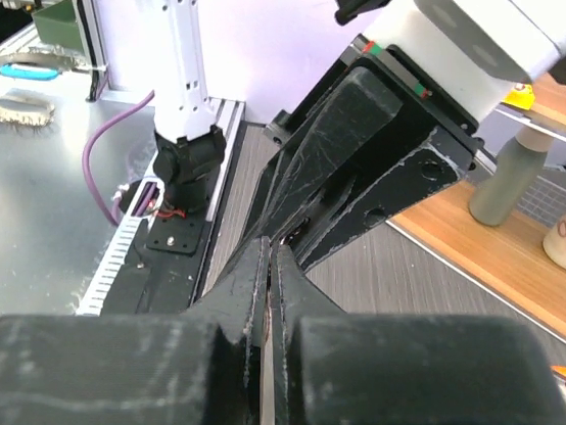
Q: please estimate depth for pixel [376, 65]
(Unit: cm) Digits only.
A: 14.8
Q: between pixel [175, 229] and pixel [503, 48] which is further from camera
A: pixel [175, 229]
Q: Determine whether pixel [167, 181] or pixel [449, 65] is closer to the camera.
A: pixel [449, 65]
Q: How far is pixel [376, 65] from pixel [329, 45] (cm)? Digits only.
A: 62.4
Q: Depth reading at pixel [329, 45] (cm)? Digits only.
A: 71.8
